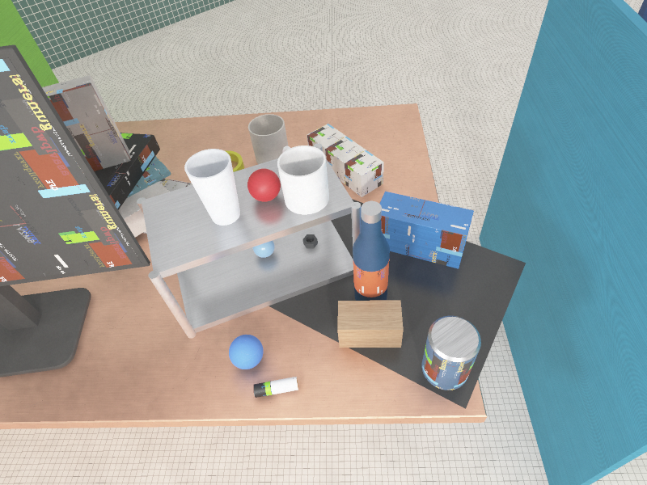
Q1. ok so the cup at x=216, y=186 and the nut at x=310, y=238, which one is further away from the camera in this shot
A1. The nut sits farther back.

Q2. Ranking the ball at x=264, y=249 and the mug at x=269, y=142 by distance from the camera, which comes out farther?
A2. I think the mug.

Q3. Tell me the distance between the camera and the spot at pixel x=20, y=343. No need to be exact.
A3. Close to 80 centimetres.

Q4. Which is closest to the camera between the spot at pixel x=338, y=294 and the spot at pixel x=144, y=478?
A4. The spot at pixel x=338, y=294 is closer.

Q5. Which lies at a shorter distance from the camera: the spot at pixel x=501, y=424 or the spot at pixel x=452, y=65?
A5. The spot at pixel x=501, y=424 is closer.

